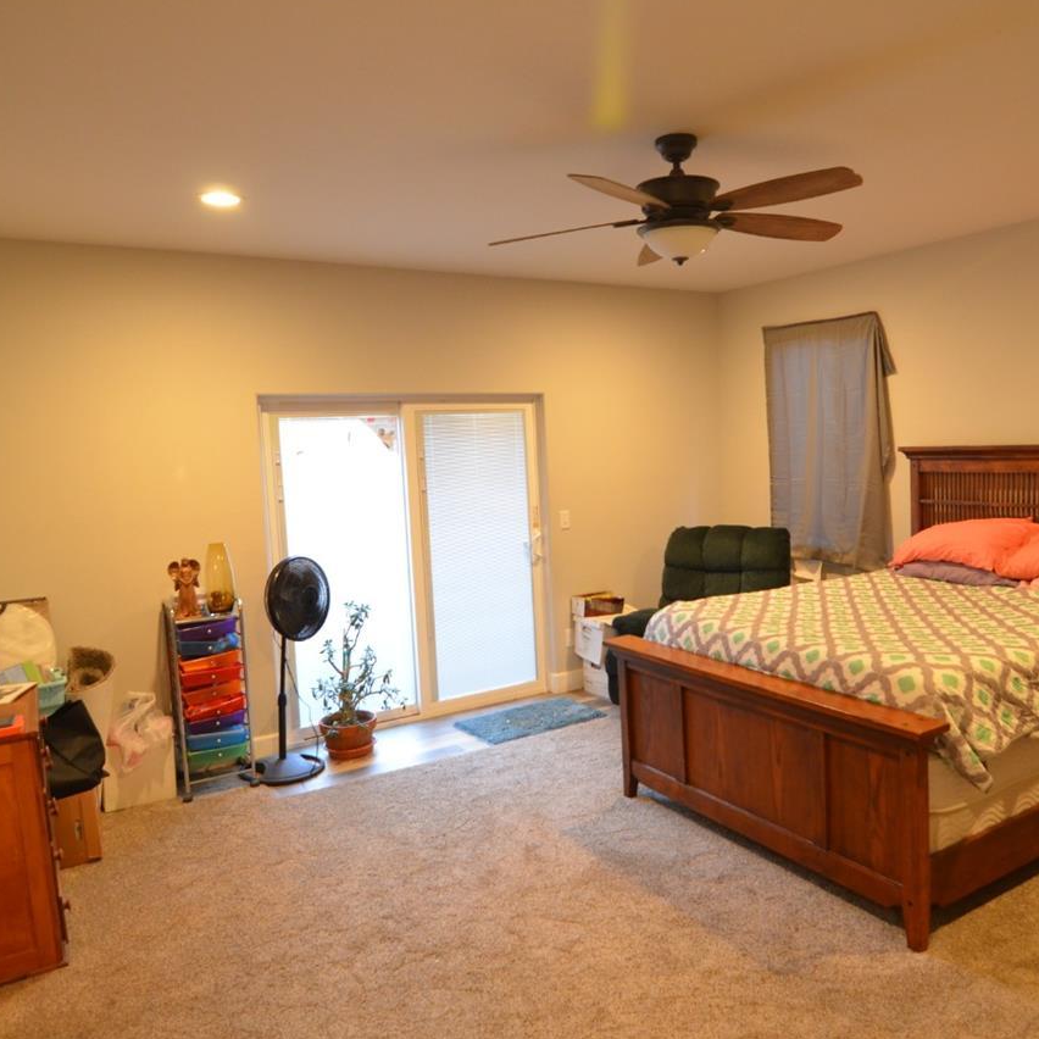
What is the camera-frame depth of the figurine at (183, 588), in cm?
409.7
